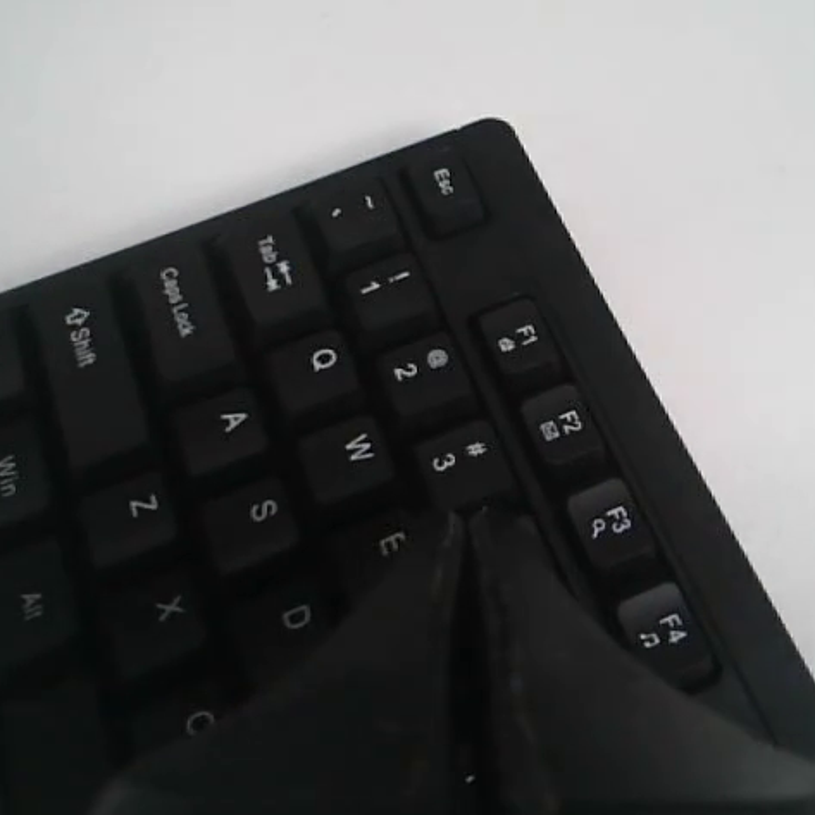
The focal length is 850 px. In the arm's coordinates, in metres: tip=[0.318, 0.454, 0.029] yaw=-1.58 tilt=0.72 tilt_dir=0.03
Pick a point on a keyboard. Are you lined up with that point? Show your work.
Keyboard: pixel (181, 443)
Spot straight below the gripper: (464, 641)
Gap right in the image ≈ -0.053 m
Gap up in the image ≈ 0.033 m
Image right, in the arm's axes = (cos(yaw), sin(yaw)) = (cos(-1.58), sin(-1.58)) = (-0.009, -1.000)
Image up, in the arm's axes = (-sin(yaw), cos(yaw)) = (1.000, -0.009)
Move = gap right * image right + gap up * image up = -0.053 * (-0.009, -1.000) + 0.033 * (1.000, -0.009) = (0.033, 0.053) m
Target = tip + move = (0.318, 0.454) + (0.033, 0.053) = (0.351, 0.507) m
Length of the move = sqrt(0.033^2 + 0.053^2) = 0.062 m
Lined up (within 0.02 m)? 0.062 >= 0.02, so no
